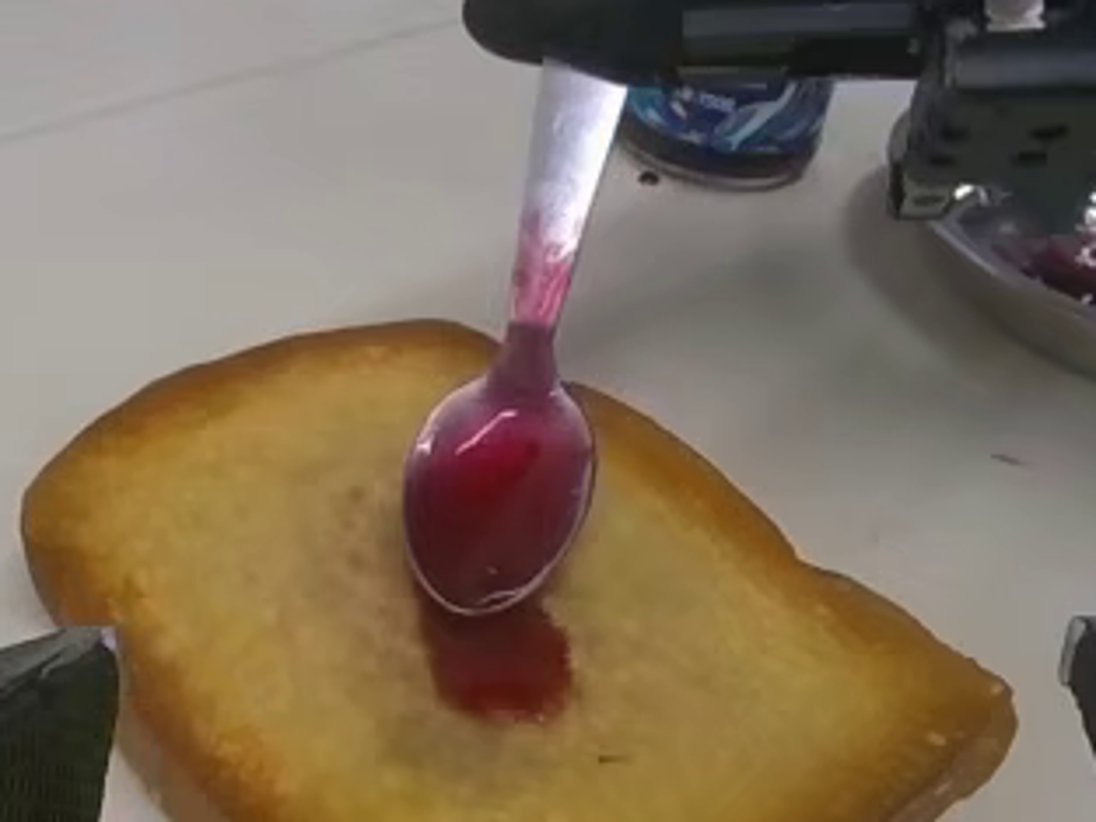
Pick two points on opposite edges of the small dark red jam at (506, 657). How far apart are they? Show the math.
True span ≈ 2.0 cm
Opposite edges: (428, 657), (569, 657)
Span in pixels = 569 - 428 = 141 px
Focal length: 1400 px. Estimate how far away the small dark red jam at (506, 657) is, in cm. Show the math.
Distance from the camera = focal length × true span / span in pixels = 1400 × 2.0 / 141 = 19.9 cm
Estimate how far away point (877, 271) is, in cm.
34.5
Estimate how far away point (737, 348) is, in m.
0.312
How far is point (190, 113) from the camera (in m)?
0.362
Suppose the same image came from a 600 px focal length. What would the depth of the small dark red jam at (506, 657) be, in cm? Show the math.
Distance from the camera = focal length × true span / span in pixels = 600 × 2.0 / 141 = 8.5 cm
